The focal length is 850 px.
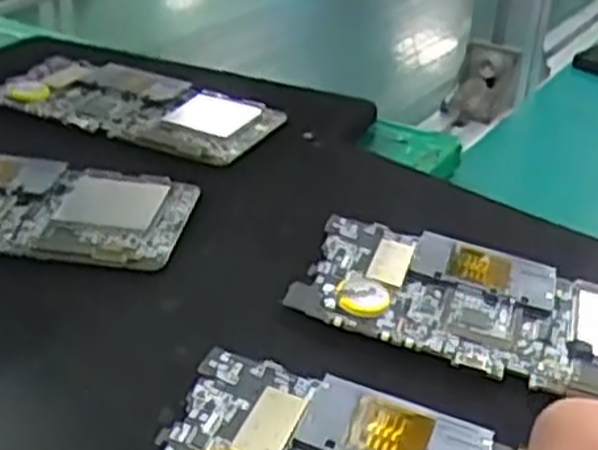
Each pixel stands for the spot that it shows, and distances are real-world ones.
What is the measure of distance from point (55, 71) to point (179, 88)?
7.0cm

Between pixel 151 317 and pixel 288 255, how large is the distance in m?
0.06

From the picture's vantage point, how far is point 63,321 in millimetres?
295

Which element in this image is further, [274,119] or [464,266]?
[274,119]

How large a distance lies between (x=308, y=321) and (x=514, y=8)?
36.2cm

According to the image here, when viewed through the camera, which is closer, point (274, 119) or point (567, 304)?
point (567, 304)

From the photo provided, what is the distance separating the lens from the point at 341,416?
0.856 feet

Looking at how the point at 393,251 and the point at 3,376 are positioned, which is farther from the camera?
the point at 393,251

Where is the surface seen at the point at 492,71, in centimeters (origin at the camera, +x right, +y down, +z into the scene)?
(12.4, -9.8, 54.6)

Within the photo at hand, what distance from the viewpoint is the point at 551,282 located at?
338 millimetres

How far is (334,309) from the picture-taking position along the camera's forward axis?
0.31 m

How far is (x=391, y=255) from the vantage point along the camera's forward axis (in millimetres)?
336

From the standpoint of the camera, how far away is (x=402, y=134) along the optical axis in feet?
1.56

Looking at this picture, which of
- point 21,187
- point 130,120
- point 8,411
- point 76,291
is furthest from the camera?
point 130,120

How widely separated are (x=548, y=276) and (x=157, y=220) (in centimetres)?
16.2

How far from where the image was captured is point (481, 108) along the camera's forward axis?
0.54 meters

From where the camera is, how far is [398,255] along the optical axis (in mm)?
337

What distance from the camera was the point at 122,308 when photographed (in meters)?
0.31

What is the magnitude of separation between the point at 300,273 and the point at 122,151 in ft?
0.43

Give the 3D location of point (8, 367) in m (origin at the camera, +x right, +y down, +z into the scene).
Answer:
(-0.093, 0.046, 0.273)

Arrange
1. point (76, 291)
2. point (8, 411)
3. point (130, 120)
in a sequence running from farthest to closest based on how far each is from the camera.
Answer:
1. point (130, 120)
2. point (76, 291)
3. point (8, 411)

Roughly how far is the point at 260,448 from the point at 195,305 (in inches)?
3.04

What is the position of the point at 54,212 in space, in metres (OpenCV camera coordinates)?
(-0.100, -0.005, 0.352)
